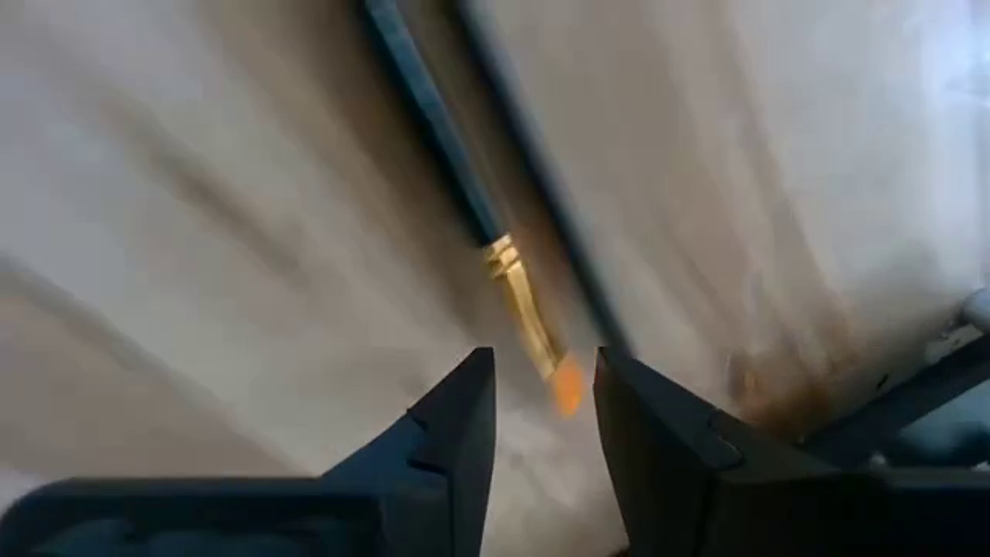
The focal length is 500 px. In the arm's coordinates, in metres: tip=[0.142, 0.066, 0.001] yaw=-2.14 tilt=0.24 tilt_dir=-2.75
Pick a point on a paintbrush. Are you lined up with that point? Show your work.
Paintbrush: pixel (554, 362)
Where the gripper would land: (535, 322)
Error right in the image ≈ 0.006 m
Error up in the image ≈ -0.014 m
Image right, in the arm's axes = (cos(yaw), sin(yaw)) = (cos(-2.14), sin(-2.14)) = (-0.539, -0.842)
Image up, in the arm's axes = (-sin(yaw), cos(yaw)) = (0.842, -0.539)
Move = error right * image right + error up * image up = 0.006 * (-0.539, -0.842) + (-0.014) * (0.842, -0.539) = (-0.015, 0.002) m
New position = tip + move = (0.142, 0.066) + (-0.015, 0.002) = (0.127, 0.068) m
Length of the move = sqrt((-0.015)^2 + 0.002^2) = 0.015 m
Lined up (within 0.02 m)? 0.015 < 0.02, so yes
